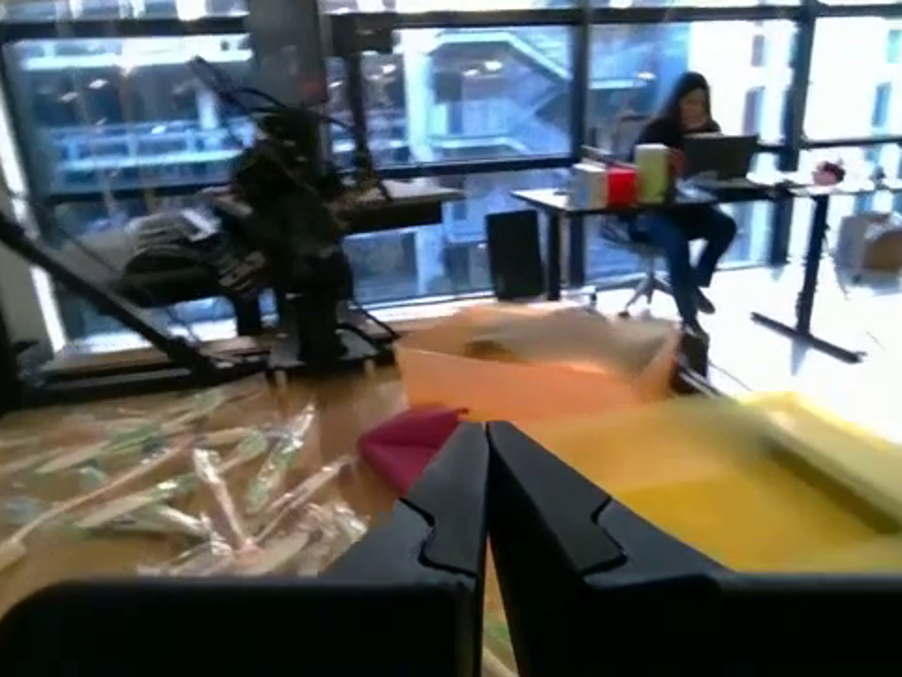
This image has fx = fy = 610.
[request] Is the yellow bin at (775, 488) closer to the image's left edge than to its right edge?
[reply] no
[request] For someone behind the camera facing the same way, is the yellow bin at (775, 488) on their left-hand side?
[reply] no
